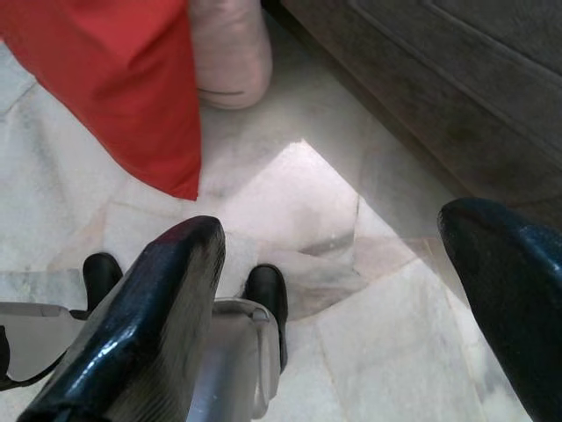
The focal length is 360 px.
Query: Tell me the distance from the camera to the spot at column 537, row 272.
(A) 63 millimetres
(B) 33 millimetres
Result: A
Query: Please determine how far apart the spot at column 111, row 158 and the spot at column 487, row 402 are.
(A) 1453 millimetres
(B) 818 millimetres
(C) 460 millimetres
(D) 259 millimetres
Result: B
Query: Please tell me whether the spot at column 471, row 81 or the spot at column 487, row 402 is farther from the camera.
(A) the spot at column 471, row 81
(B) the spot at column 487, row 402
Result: B
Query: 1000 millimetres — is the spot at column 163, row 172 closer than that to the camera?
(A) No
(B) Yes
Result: B
